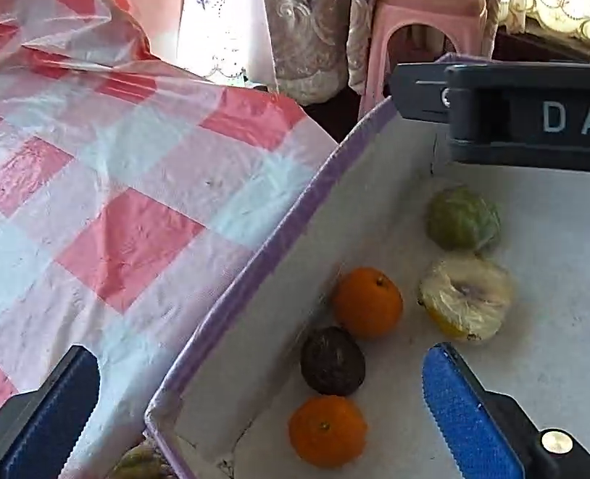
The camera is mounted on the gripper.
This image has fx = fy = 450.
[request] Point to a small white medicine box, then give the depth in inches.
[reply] Small white medicine box not visible.
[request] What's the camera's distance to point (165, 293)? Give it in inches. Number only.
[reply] 7.1
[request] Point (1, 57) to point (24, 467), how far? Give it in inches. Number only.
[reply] 16.1
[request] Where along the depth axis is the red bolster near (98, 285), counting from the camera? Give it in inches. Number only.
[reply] Not in the image.
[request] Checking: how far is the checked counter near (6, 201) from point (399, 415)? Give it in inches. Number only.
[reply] 10.5
